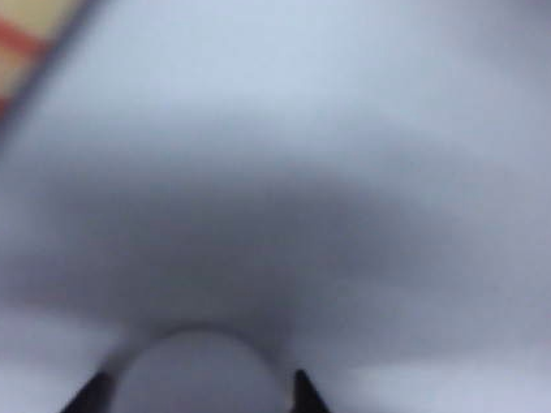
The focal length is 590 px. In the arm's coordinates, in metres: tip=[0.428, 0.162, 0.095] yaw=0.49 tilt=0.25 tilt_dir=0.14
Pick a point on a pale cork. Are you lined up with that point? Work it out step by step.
Pale cork: at (197, 391)
Going straight down, the gripper lands at: (206, 379)
Offset right in the image ≈ -0.002 m
Offset up in the image ≈ 0.005 m (measured parallel to the ground, though from here the point appears below the landing spot)
Image right, in the arm's axes = (cos(yaw), sin(yaw)) = (cos(0.49), sin(0.49)) = (0.882, 0.471)
Image up, in the arm's axes = (-sin(yaw), cos(yaw)) = (-0.471, 0.882)
Move = offset right * image right + offset up * image up = -0.002 * (0.882, 0.471) + 0.005 * (-0.471, 0.882) = (-0.004, 0.003) m
New position = tip + move = (0.428, 0.162) + (-0.004, 0.003) = (0.424, 0.165) m
Length of the move = sqrt((-0.004)^2 + 0.003^2) = 0.005 m
Lined up (within 0.02 m)? 0.005 < 0.02, so yes
